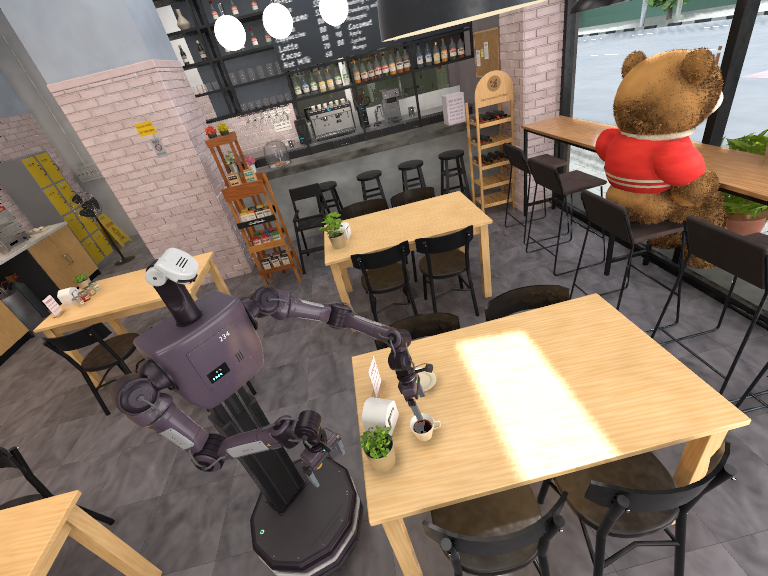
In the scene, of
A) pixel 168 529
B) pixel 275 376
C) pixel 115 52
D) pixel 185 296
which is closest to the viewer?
pixel 185 296

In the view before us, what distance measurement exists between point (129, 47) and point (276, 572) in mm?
4315

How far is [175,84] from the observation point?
3.794m

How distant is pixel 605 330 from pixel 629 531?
77.3 centimetres

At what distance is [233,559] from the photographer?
1864 mm

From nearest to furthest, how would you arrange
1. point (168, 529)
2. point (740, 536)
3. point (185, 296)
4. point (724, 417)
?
point (185, 296) < point (724, 417) < point (740, 536) < point (168, 529)

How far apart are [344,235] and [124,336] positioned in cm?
204.4

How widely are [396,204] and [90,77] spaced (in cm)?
310.2

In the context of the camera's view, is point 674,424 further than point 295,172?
No

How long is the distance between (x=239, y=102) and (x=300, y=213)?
64.40 inches

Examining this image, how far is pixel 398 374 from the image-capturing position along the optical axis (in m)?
1.284

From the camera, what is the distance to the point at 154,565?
1.920m

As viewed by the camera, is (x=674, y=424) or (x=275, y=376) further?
(x=275, y=376)

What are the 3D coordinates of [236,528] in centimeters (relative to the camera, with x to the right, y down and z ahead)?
(-80.7, 131.6, 199.3)

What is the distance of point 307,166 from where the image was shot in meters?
4.669

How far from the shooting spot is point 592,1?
2.661 m

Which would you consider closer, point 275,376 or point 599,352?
point 599,352

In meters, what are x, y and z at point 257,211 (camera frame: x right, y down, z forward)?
(-1.293, -0.782, 3.723)

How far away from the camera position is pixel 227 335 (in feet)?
3.686

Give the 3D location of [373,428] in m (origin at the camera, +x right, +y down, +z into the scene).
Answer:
(-0.040, 0.541, 1.402)

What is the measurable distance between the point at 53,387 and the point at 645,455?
464.5 cm

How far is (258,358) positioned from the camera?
1.243 m

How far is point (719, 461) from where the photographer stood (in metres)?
1.066
